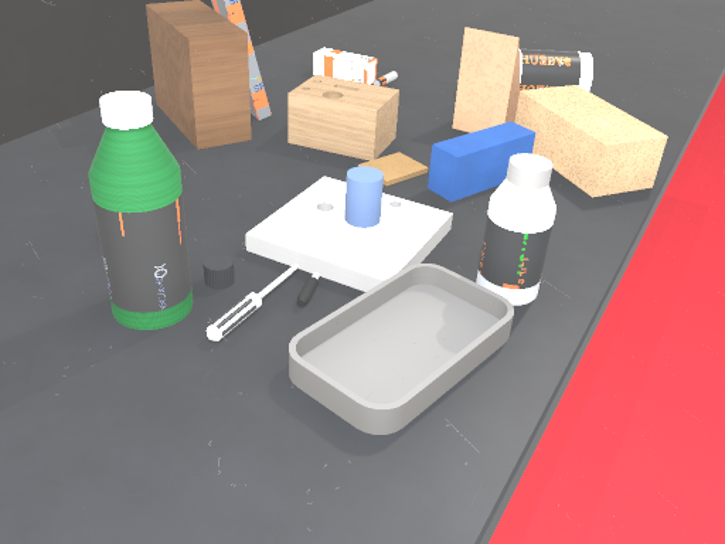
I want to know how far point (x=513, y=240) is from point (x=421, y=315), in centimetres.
8
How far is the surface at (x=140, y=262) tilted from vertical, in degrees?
0
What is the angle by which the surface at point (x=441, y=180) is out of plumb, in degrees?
0
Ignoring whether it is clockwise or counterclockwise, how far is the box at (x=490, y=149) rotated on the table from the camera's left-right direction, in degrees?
38
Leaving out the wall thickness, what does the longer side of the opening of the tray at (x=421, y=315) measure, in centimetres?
14
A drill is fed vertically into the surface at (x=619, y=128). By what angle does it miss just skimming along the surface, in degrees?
90
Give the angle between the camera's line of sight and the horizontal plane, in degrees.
34
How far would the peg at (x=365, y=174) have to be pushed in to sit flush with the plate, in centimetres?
4
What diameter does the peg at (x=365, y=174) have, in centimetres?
3
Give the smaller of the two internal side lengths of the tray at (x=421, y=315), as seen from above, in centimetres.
8
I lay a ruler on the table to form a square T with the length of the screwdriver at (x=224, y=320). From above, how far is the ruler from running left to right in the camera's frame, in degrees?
28
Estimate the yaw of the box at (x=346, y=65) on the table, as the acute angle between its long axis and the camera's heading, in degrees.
66
